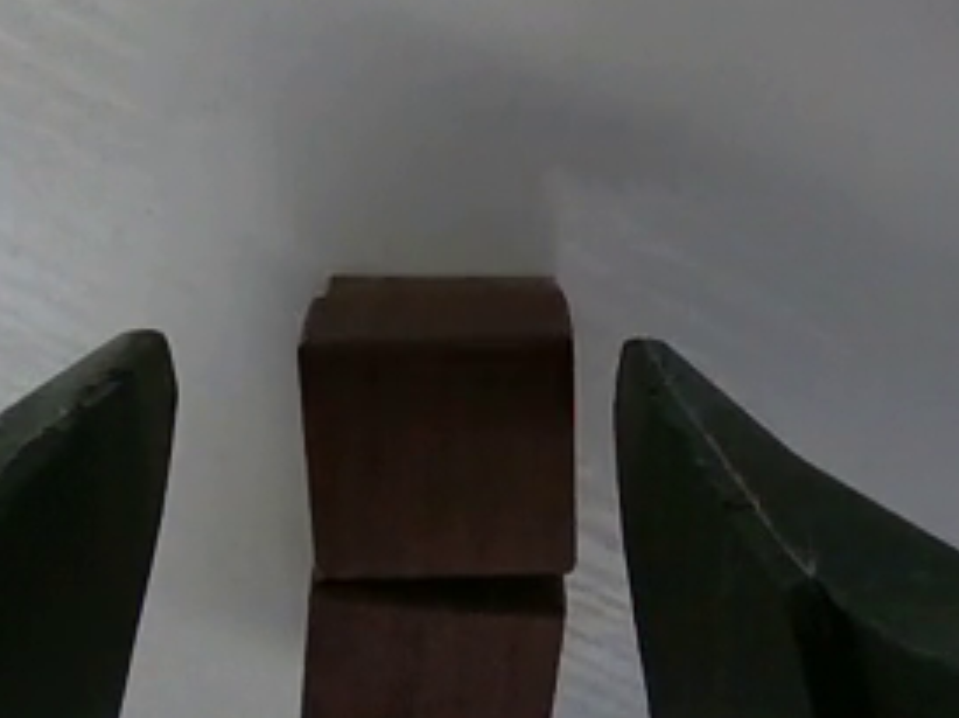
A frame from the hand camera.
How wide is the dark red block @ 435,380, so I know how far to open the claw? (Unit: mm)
29 millimetres.
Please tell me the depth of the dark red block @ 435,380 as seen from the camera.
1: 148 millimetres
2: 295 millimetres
1
